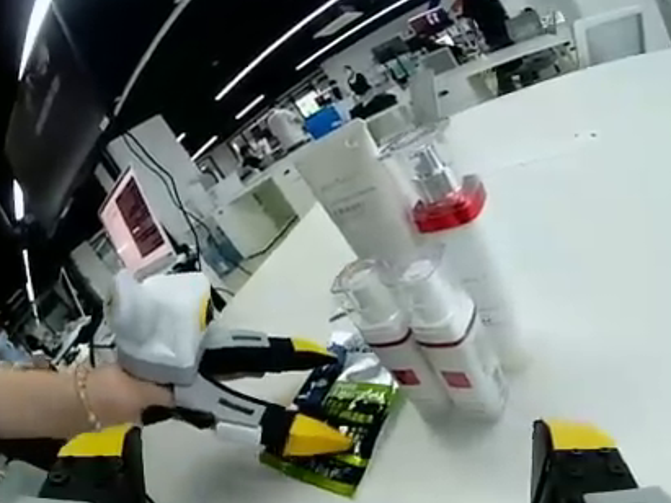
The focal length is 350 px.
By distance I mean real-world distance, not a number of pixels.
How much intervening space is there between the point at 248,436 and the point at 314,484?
0.06 m

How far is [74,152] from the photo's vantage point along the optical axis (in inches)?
22.11

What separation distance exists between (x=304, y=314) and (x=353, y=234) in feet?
0.90

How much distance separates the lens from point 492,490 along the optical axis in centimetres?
14.3

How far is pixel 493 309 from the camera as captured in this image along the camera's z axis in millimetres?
181

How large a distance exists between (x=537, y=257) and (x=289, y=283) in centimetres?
41.5

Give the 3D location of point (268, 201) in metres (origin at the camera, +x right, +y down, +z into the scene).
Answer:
(-0.776, -0.585, 3.947)

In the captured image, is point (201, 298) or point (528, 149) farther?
point (528, 149)

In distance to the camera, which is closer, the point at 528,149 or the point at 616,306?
the point at 616,306

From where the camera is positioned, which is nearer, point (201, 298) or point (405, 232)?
point (405, 232)

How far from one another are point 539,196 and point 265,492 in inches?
16.76

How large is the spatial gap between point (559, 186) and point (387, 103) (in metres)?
2.37

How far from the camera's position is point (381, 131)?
9.320 feet

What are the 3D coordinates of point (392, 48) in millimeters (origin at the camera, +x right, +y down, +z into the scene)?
(875, -3175, 4650)

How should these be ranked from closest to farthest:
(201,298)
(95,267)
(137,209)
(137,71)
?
(201,298) → (137,209) → (137,71) → (95,267)

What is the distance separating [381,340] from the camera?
0.601 feet

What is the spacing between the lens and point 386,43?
4666 millimetres

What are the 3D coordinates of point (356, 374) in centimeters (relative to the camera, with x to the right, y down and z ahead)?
(1.9, 10.9, 29.3)

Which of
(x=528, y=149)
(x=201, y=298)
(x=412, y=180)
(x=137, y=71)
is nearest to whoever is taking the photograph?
(x=412, y=180)

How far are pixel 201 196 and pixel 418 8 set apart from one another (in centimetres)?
435.1

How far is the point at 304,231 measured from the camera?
0.84 meters

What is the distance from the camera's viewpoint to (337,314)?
41.3 cm

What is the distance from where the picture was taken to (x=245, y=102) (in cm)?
525.7
